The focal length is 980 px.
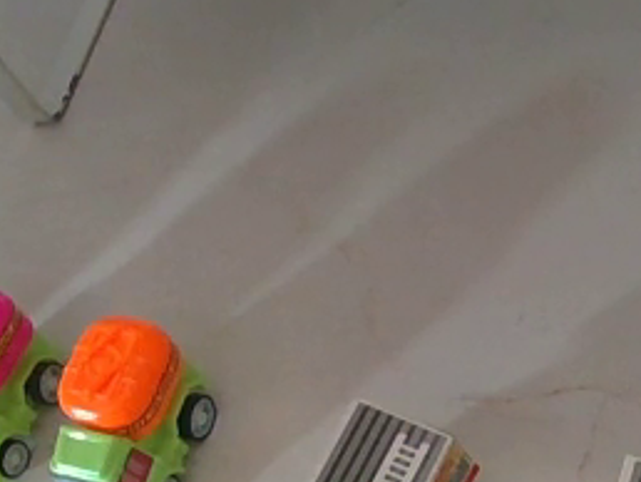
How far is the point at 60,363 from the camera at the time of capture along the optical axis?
0.964 feet

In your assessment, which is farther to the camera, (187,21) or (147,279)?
(187,21)

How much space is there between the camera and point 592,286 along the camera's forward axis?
0.252 metres

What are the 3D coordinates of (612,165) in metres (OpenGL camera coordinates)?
(0.082, 0.021, -0.270)

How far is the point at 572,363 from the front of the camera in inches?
9.51

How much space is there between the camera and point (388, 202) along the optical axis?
0.956ft

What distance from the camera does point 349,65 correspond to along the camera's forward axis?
0.329 metres

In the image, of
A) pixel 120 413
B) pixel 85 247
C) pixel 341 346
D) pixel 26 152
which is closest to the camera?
pixel 120 413

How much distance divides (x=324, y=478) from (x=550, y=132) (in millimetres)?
130

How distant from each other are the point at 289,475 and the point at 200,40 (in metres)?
0.173

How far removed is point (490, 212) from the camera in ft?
0.908

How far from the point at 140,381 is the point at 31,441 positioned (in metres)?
0.063

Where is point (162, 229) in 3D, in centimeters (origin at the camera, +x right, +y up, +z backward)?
(-4.9, 0.3, -31.8)

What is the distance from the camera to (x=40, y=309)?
317mm

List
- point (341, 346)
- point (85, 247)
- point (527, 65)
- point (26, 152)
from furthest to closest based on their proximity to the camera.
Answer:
point (26, 152)
point (85, 247)
point (527, 65)
point (341, 346)

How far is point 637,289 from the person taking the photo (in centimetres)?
24.7

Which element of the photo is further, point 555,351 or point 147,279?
point 147,279

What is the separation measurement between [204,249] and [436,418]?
9.7 cm

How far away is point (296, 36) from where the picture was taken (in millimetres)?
345

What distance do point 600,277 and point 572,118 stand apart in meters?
0.055

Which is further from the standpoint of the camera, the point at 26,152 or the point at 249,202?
the point at 26,152

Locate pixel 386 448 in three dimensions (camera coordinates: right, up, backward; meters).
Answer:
(0.014, -0.045, -0.207)

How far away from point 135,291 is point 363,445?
12.1 centimetres
